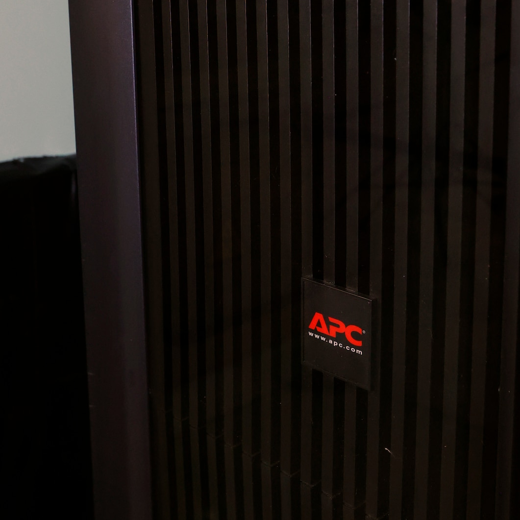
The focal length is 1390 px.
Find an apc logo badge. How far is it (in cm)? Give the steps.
Position in the image: (337, 332)
Edge pixels: (316, 280), (357, 385)
Span in the image = sqrt((357 - 316)**2 + (385 - 280)**2) = 113 px
Real span ~ 6.8 cm
Depth = focal length * real span / span in the image = 1390 * 6.8 / 113 = 83.6 cm
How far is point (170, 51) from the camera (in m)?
0.913
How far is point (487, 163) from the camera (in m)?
0.766
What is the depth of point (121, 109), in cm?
95.2
